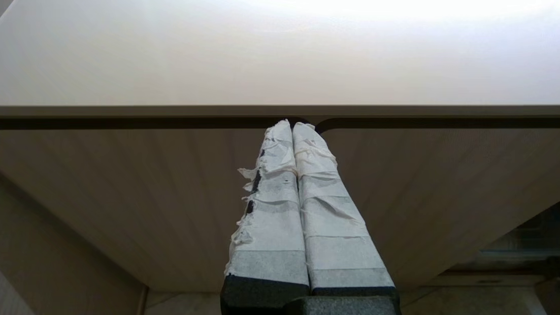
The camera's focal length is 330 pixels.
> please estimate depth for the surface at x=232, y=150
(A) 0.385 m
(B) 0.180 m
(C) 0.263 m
(A) 0.385 m
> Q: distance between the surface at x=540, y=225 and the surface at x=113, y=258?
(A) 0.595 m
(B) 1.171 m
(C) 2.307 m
(B) 1.171 m
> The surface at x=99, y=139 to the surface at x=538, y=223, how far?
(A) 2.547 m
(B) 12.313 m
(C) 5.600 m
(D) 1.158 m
(D) 1.158 m
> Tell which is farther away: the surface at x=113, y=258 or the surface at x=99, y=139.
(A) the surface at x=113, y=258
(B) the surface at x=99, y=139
(A) the surface at x=113, y=258
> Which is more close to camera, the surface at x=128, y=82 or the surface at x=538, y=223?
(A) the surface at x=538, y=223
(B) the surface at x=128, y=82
(B) the surface at x=128, y=82
